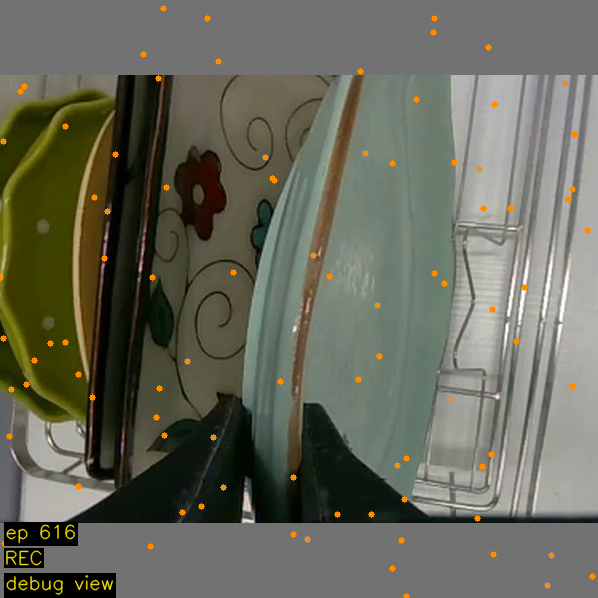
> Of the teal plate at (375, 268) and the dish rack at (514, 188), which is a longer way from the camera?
the dish rack
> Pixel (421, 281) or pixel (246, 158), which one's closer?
pixel (421, 281)
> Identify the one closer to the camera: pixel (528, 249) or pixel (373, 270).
pixel (373, 270)
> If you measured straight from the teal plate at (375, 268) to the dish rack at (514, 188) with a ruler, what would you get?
approx. 10.2 inches
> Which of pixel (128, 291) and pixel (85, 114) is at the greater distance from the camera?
pixel (85, 114)
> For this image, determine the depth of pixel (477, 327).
approx. 16.7 inches
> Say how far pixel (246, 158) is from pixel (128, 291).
approx. 3.6 inches
